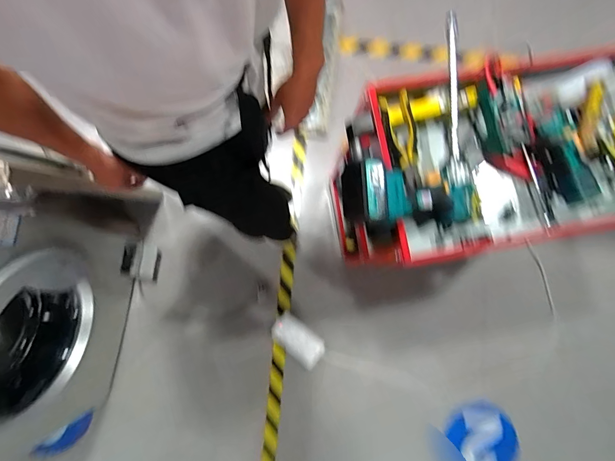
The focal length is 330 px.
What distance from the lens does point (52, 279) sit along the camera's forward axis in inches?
30.38

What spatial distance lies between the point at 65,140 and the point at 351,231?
2.869ft

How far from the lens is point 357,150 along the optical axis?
2.112ft

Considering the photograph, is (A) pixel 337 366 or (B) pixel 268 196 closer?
(B) pixel 268 196

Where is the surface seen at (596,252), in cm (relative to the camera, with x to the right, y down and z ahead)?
(119.2, 9.3, 134.9)

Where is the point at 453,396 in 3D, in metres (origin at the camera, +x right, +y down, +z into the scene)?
(0.585, 0.662, 1.308)

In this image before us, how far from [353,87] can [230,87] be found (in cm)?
103.5

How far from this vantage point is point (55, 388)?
0.853 metres

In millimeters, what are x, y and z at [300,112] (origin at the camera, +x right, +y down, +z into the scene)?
(-11, -194, 551)

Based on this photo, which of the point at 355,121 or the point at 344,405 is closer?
the point at 355,121

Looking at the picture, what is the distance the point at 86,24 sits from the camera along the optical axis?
224 mm

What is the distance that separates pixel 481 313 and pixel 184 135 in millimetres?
1358

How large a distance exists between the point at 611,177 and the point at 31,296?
55.92 inches

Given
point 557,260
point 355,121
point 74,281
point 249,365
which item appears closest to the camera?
point 355,121

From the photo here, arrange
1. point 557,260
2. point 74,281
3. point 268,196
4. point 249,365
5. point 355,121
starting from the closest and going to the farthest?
point 355,121 < point 268,196 < point 74,281 < point 249,365 < point 557,260

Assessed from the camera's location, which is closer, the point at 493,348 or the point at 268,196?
the point at 268,196

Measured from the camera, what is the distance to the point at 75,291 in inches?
36.36

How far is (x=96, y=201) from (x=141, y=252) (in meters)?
0.233

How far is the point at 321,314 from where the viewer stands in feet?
4.134

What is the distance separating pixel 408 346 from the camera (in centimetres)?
127.4

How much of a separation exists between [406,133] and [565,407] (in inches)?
50.90

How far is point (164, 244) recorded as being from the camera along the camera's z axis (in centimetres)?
123.4

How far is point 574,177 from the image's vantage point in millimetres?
607
